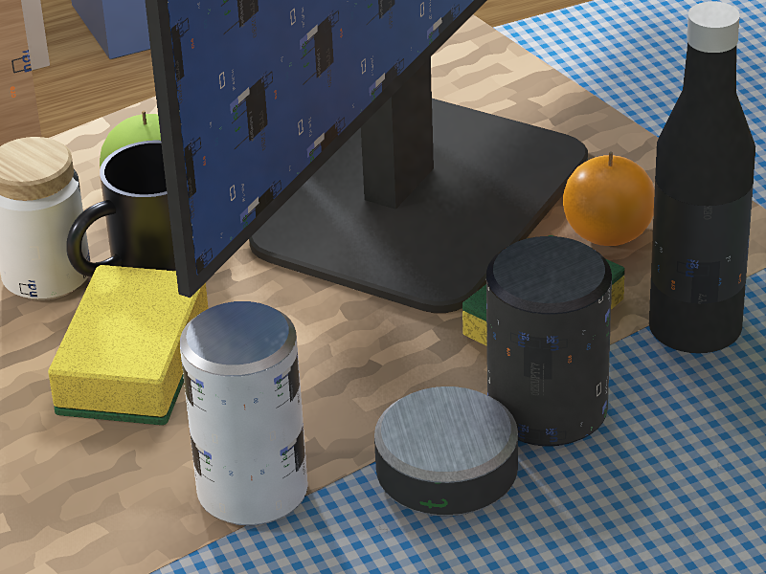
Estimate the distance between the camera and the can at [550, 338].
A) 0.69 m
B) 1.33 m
B
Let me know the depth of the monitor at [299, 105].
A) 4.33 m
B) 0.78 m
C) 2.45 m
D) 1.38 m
D
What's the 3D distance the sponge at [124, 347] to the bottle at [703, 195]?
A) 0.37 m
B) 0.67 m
A
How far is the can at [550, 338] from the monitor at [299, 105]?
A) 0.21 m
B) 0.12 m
A
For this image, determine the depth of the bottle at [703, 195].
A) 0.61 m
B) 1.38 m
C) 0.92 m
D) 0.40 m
B
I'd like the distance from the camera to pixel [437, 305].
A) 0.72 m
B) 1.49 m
B
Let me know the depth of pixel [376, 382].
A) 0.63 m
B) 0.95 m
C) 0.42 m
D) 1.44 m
D
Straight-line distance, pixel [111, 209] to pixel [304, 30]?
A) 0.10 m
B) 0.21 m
B
